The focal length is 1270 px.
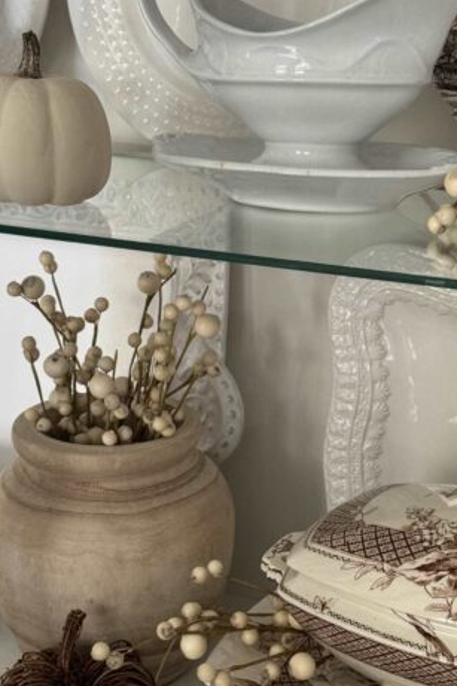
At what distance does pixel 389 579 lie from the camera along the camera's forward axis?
1.91 ft

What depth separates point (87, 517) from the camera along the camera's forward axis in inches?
27.8

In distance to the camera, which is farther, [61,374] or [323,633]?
[61,374]

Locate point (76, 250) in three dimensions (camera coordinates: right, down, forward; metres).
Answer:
(-0.10, -0.06, 0.87)

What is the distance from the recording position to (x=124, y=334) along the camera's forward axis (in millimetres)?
868

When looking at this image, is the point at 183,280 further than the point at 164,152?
Yes

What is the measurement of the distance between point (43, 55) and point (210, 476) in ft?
1.02

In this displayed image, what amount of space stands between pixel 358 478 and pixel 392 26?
0.31 m

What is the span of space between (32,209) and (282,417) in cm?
25

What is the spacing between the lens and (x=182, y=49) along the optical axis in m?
0.64

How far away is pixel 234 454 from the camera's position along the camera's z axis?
0.86 m

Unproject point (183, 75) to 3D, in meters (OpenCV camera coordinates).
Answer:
(-0.03, -0.16, 0.78)

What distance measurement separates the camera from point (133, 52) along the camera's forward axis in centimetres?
79

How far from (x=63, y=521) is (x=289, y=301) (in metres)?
0.21

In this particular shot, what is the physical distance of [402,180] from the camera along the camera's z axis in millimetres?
604

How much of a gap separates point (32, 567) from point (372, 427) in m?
0.22

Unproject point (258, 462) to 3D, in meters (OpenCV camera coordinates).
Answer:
(0.02, 0.08, 0.85)

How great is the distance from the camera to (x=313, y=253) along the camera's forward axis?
1.89 feet

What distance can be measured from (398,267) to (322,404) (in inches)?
10.6

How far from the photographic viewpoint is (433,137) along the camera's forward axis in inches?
28.7

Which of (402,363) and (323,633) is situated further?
(402,363)
